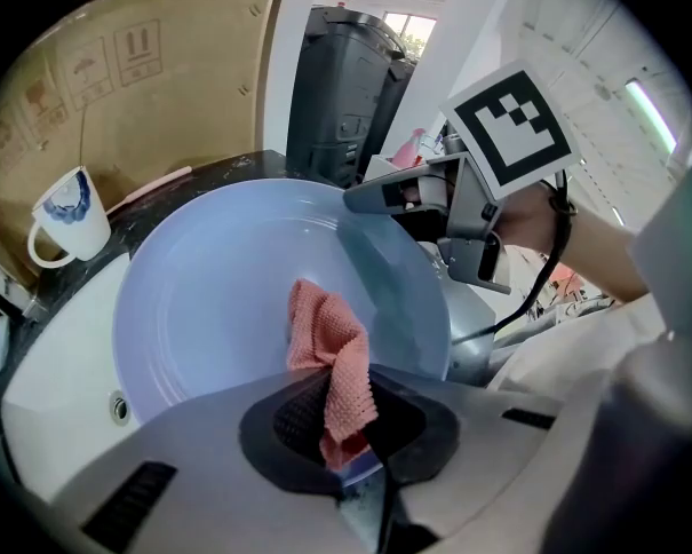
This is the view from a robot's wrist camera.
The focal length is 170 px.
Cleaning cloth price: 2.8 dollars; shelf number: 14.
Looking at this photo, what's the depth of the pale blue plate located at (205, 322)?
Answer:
0.112 metres
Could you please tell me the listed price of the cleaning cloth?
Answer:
2.8 dollars
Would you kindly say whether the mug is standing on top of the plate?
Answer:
No, it's beside the plate.
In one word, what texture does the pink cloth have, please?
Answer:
Waffled
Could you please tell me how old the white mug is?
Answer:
Can't tell from the photo.
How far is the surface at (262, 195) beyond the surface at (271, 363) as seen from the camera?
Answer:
0.056 metres
